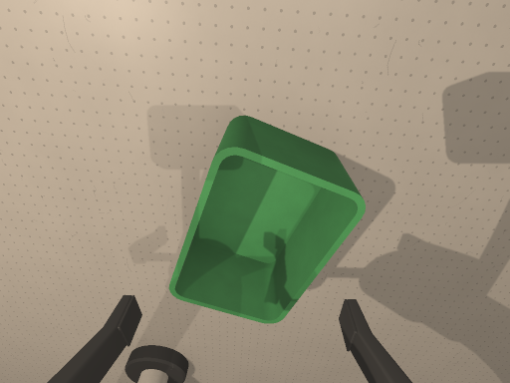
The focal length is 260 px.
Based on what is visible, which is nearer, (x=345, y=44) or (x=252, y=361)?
(x=345, y=44)

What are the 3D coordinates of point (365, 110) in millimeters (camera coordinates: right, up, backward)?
(84, 61, -195)

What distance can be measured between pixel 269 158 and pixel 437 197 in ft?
0.589

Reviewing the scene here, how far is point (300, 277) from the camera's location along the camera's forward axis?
204mm

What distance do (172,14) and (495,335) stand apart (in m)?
0.499

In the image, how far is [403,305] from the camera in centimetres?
30.8

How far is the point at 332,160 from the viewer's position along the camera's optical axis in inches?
7.46

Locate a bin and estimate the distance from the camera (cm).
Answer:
[264,222], 24.9 cm

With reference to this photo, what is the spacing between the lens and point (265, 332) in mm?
347

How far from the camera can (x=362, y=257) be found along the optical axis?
10.68 inches

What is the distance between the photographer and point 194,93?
0.193m

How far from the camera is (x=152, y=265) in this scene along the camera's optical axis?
0.949 feet

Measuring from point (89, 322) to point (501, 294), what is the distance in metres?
0.511

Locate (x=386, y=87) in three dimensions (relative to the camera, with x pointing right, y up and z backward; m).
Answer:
(0.095, 0.075, -0.186)

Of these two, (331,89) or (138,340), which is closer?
(331,89)

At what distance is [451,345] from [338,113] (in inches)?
14.38

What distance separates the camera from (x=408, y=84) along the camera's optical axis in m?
0.185

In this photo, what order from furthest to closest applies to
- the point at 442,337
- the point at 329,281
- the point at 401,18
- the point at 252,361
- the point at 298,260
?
the point at 252,361
the point at 442,337
the point at 329,281
the point at 298,260
the point at 401,18
